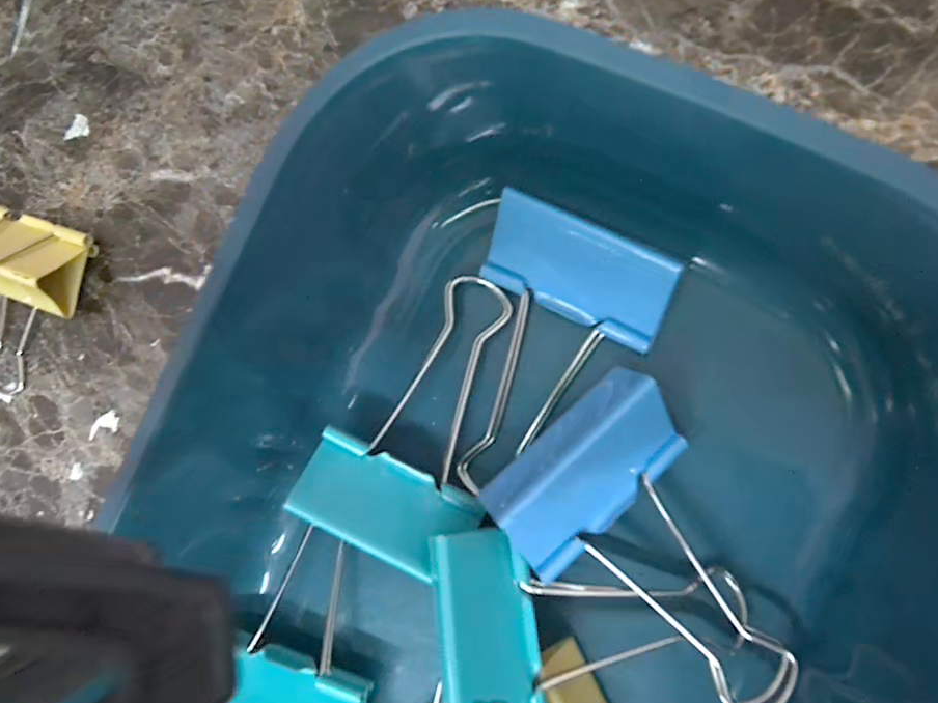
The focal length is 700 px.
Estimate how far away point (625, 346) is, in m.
0.195
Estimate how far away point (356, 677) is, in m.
0.200
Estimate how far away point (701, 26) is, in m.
0.199
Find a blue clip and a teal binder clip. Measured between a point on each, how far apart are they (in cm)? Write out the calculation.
Blue clip: at (570, 485), depth ≈ 17.6 cm
Teal binder clip: at (487, 615), depth ≈ 16.6 cm
Difference in the image plane ≈ 3.4 cm
Depth difference = 17.6 − 16.6 = 1.0 cm
Total distance = √(difference in the image plane² + depth difference²) = √(3.4² + 1.0²) = 3.5 cm
